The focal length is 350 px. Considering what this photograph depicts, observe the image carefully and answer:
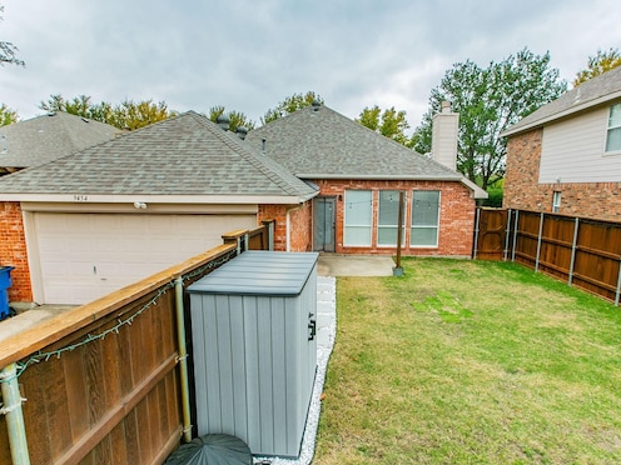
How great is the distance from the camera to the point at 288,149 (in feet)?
44.7

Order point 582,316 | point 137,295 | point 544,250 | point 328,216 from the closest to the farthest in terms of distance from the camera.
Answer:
point 137,295, point 582,316, point 544,250, point 328,216

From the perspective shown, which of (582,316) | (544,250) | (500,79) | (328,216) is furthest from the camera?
(500,79)

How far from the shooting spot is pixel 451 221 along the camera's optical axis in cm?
1176

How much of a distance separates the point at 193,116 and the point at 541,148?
39.8 ft

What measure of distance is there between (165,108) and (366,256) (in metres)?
27.1

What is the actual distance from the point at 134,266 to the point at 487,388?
6.38 m

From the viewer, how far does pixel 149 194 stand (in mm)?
6428

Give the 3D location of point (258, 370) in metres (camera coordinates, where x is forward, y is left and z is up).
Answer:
(2.83, 0.41, -1.11)

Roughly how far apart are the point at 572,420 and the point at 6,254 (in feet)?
31.0

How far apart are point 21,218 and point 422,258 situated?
1058 cm

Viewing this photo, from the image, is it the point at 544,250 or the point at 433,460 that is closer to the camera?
the point at 433,460

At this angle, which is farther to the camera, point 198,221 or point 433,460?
point 198,221

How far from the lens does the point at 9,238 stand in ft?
23.2

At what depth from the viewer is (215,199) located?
633 cm

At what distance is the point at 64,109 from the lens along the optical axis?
105ft

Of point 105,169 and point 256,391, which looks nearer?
point 256,391

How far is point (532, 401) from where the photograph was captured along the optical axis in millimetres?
3732

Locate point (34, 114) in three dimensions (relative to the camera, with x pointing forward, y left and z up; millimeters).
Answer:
(33217, 24689, 10617)

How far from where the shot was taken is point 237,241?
14.3ft

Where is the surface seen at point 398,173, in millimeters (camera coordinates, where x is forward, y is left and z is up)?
(11612, -2974, 1992)

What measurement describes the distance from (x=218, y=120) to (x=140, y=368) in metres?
9.63

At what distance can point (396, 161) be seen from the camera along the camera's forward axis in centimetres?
1222
